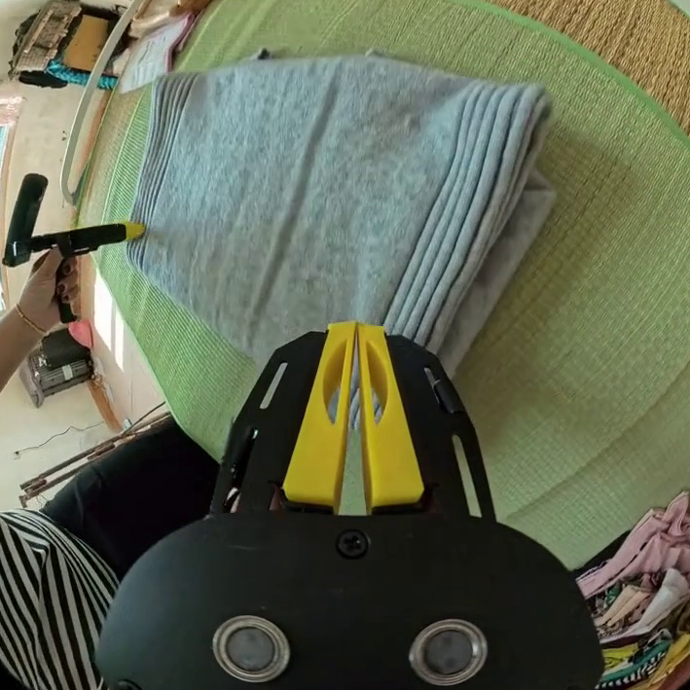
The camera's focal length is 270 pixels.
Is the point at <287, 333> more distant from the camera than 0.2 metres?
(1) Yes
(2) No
1
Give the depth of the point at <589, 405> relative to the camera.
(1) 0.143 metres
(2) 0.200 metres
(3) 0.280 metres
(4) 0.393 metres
2
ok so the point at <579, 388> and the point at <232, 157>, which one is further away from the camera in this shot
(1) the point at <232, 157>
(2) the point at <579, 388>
1
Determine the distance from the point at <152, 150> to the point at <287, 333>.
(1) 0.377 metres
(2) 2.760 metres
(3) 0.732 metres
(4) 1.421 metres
1
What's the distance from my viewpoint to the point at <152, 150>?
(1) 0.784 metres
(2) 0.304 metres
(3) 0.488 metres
2
